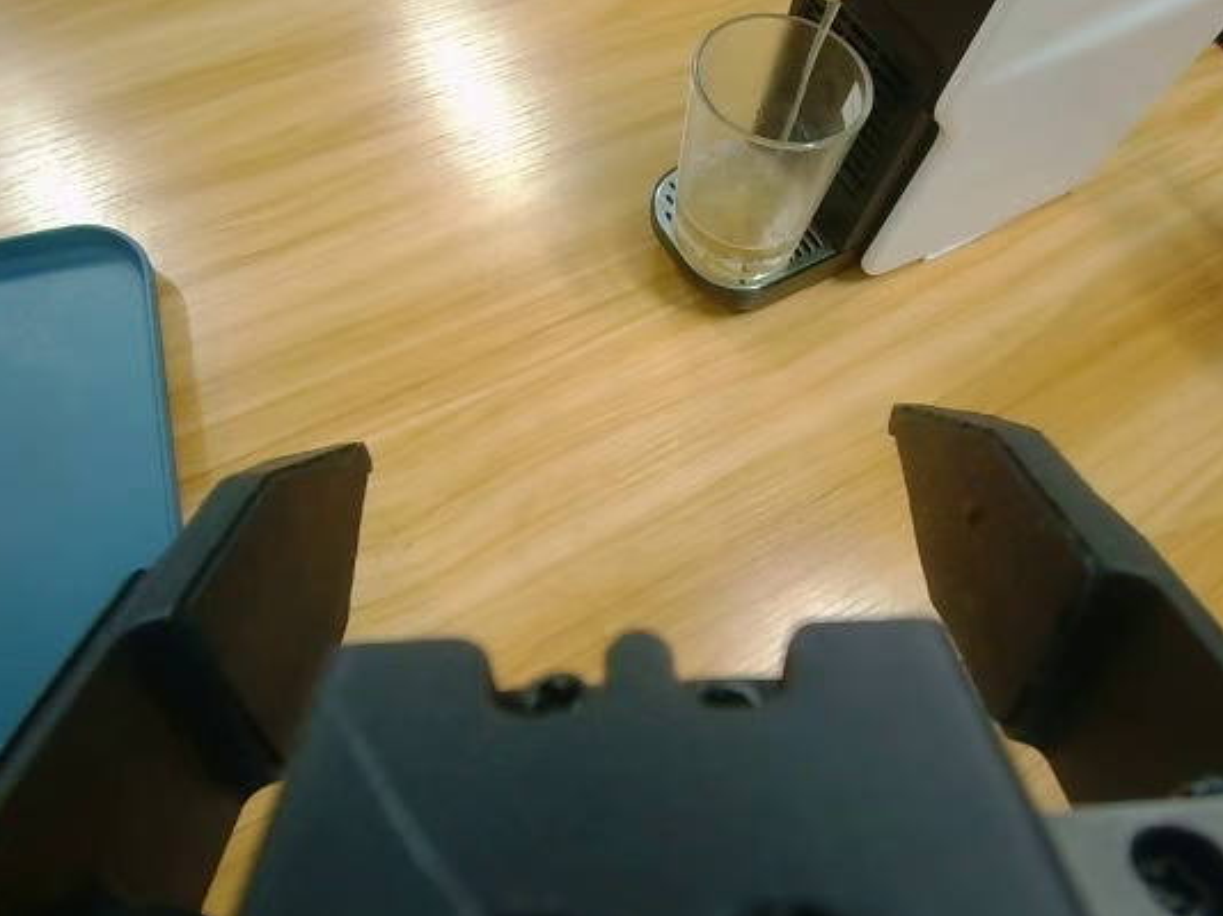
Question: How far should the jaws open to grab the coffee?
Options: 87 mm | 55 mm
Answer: 55 mm

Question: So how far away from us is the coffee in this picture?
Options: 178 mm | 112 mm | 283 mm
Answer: 283 mm

